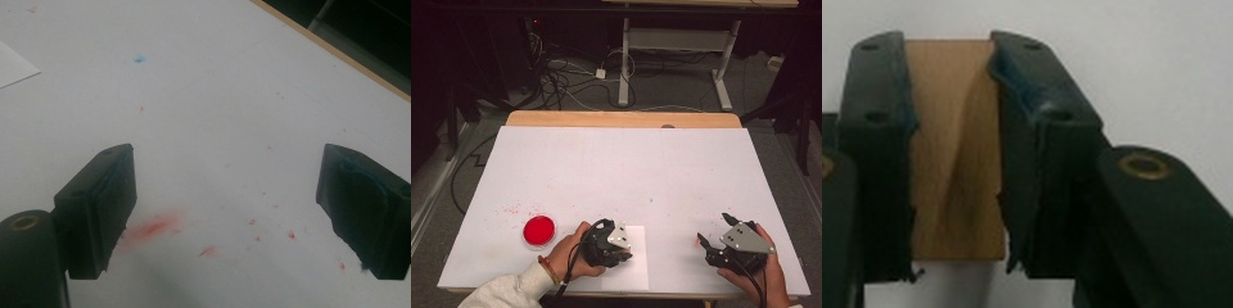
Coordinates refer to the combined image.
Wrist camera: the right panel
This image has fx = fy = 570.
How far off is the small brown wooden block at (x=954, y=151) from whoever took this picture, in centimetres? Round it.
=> ~10 cm
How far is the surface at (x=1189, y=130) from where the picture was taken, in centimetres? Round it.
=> ~12 cm
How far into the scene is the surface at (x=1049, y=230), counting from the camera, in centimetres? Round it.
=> ~9 cm
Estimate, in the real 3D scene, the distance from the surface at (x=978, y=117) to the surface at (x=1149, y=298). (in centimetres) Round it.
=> ~5 cm
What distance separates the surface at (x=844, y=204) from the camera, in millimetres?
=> ~68 mm
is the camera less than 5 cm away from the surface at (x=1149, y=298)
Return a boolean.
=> false
